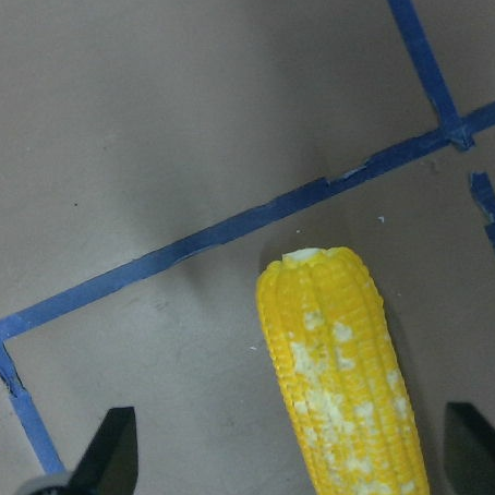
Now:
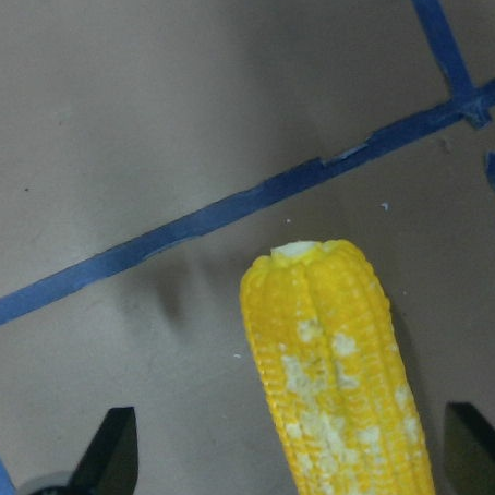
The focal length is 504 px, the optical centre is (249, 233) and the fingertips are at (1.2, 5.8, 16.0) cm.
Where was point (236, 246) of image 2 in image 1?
[253, 253]
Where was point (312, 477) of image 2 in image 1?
[316, 447]
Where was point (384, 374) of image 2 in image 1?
[377, 358]
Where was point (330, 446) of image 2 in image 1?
[331, 420]
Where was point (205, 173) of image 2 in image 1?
[227, 191]
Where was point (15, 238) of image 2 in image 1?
[66, 245]
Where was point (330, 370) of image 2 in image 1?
[331, 353]
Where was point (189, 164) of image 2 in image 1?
[212, 183]
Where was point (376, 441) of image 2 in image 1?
[370, 414]
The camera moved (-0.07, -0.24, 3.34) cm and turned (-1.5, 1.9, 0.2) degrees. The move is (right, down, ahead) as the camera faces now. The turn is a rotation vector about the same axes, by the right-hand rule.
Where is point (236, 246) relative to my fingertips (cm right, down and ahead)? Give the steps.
Same point in image 1: (253, 253)
Lens distortion: small
With the camera's turn undone = (253, 253) rotated by (1.5, -1.9, -0.2) degrees = (236, 240)
Disparity in y = 240 − 246 = -6 px, too small to triangulate
Estimated depth ≈ 20.3 cm
Right of the camera = (x − centre x) × depth ÷ focal length = (236 − 249) × 20.3 ÷ 504 = -0.5 cm
Down from the camera = (y − centre y) × depth ÷ focal length = (246 − 233) × 20.3 ÷ 504 = 0.5 cm
From the fingertips = (right, down, depth) − fingertips = (-0.5, 0.5, 20.3) − (1.2, 5.8, 16.0) = (-1.7, -5.3, 4.3) cm
Between the fingers? no
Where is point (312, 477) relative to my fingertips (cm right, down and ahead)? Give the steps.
Same point in image 1: (316, 447)
Lens distortion: small
With the camera's turn undone = (316, 447) rotated by (1.5, -1.9, -0.2) degrees = (299, 431)
Disparity in y = 431 − 477 = -46 px
Pixels from centre = 431 − 233 = 198 px
Depth = (focal length × move down − pixels from centre × move ahead) ÷ disparity = (504 × (-0.24) − 198 × 3.34) ÷ (-46) = (-120.96 − 661.32) ÷ (-46) = -782.28 ÷ (-46) = 17.0 cm
Right of the camera = (x − centre x) × depth ÷ focal length = (312 − 249) × 17.0 ÷ 504 = 2.1 cm
Down from the camera = (y − centre y) × depth ÷ focal length = (477 − 233) × 17.0 ÷ 504 = 8.2 cm
From the fingertips = (right, down, depth) − fingertips = (2.1, 8.2, 17.0) − (1.2, 5.8, 16.0) = (0.9, 2.4, 1.0) cm
Between the fingers? no
